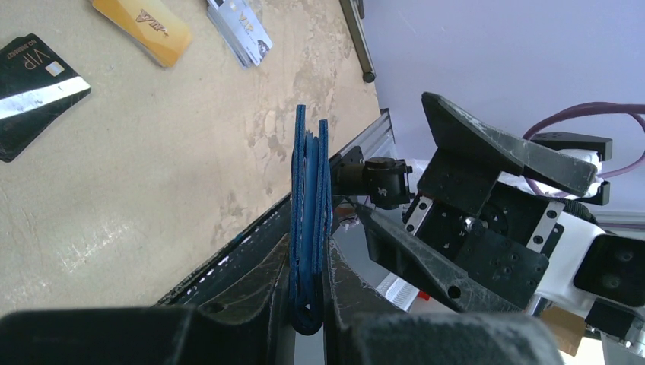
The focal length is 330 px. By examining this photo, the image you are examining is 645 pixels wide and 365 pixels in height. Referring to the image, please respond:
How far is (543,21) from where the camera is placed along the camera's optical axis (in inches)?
23.72

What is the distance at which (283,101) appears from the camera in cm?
53.1

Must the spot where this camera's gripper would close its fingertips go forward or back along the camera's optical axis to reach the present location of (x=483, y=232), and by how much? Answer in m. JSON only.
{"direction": "forward", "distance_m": 0.072}

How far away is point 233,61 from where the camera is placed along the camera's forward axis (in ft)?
1.459

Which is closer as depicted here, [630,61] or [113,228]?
[113,228]

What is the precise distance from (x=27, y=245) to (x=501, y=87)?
2.611 feet

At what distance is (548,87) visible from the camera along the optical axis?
0.651 metres

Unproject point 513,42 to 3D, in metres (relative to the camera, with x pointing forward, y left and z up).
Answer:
(0.642, -0.370, 0.283)

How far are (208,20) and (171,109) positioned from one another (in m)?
0.131

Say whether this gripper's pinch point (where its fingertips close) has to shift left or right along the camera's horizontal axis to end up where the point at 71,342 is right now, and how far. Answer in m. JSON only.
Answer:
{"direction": "left", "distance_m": 0.016}

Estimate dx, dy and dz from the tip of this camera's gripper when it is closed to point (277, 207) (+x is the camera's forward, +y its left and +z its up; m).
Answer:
(0.374, 0.072, -0.012)

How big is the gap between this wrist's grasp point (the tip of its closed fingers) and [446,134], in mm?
125

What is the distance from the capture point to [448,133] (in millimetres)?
214

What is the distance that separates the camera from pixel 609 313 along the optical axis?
188 millimetres

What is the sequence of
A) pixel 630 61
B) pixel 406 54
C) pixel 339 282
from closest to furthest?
1. pixel 339 282
2. pixel 630 61
3. pixel 406 54

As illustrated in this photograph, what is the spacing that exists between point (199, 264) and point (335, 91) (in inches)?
16.66

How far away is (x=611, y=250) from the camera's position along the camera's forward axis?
202 millimetres

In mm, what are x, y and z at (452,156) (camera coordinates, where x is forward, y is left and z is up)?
(243, -93, 22)

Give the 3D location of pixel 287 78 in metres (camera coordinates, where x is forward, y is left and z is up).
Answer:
(0.538, 0.067, 0.176)

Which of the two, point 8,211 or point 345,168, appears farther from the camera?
point 345,168

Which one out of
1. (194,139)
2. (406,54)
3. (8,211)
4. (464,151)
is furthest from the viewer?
(406,54)

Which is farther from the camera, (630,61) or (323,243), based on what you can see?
(630,61)

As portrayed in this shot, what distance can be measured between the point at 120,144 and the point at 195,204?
10.9 cm

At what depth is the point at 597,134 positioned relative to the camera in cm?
65.2

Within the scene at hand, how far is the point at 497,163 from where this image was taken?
21.5cm

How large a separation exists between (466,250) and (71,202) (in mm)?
336

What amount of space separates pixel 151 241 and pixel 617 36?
2.607 ft
